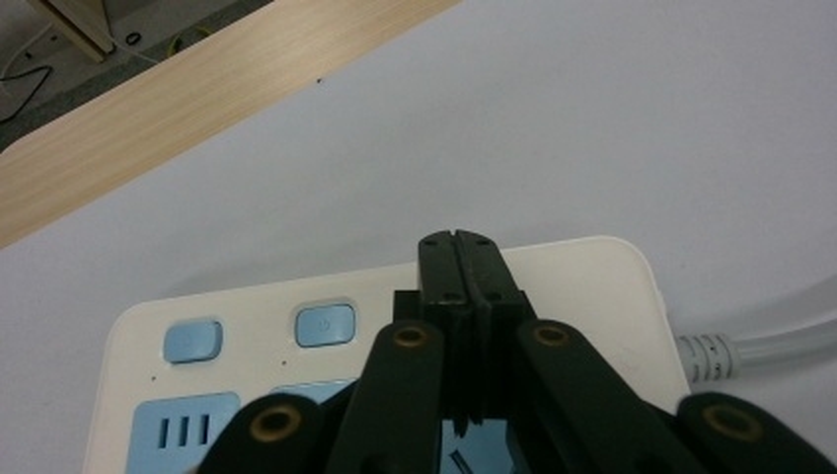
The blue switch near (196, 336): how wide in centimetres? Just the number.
1.1
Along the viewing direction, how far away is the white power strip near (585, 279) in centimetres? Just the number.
11.6
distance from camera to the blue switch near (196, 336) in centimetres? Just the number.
12.8
